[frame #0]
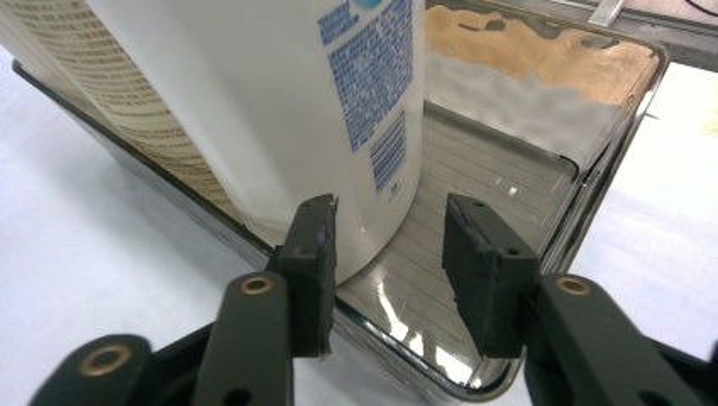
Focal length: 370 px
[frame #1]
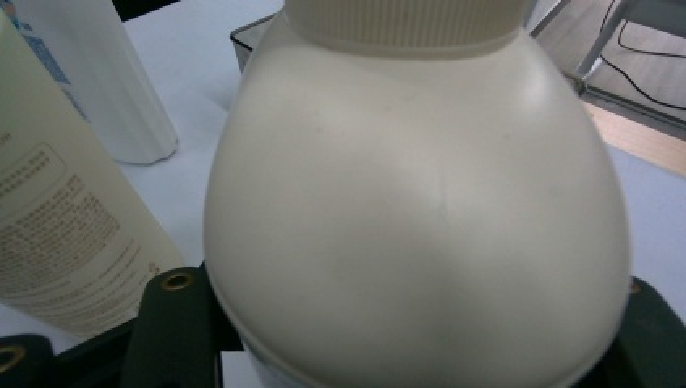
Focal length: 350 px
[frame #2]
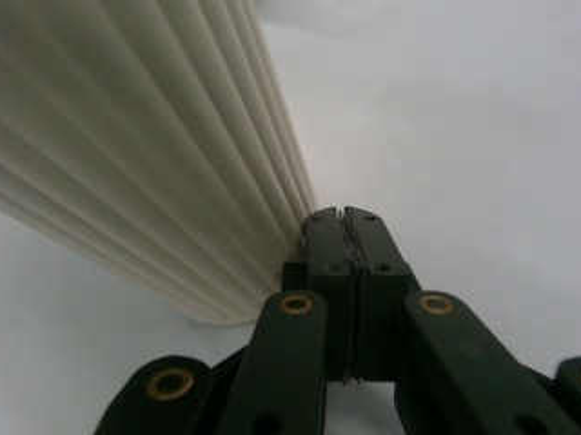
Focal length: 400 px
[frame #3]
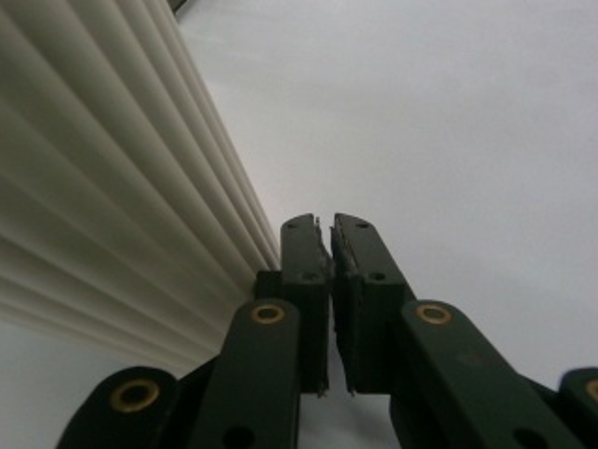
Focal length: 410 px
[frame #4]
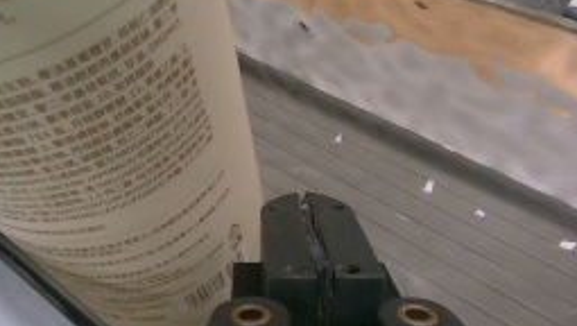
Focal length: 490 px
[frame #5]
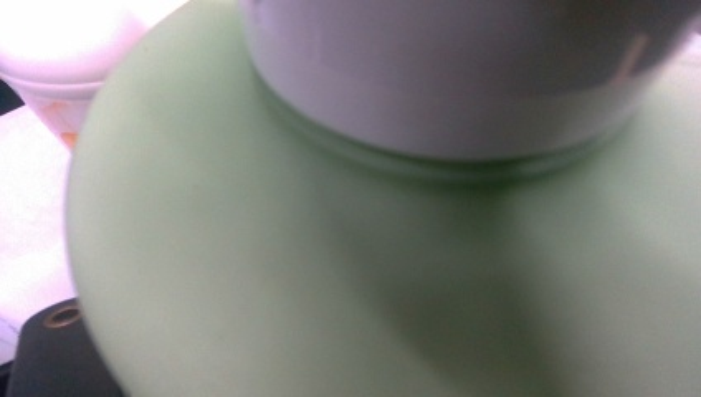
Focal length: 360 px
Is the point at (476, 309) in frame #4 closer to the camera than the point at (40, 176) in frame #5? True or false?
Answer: true
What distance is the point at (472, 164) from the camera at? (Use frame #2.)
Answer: 12.2 centimetres
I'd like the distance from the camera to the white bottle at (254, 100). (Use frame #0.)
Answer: 8.7 centimetres
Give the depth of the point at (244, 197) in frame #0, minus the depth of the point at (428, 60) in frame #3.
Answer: -3.4 centimetres
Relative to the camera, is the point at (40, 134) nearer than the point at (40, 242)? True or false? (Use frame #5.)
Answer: false
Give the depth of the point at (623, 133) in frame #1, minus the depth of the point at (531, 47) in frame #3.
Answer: 23.1 centimetres
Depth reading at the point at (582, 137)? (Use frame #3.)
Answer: 12.6 centimetres
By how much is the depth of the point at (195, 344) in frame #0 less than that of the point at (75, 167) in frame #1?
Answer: 7.5 centimetres
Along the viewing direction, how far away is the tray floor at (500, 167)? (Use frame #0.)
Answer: 20.7 centimetres
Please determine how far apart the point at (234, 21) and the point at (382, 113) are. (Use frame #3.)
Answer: 8.5 centimetres
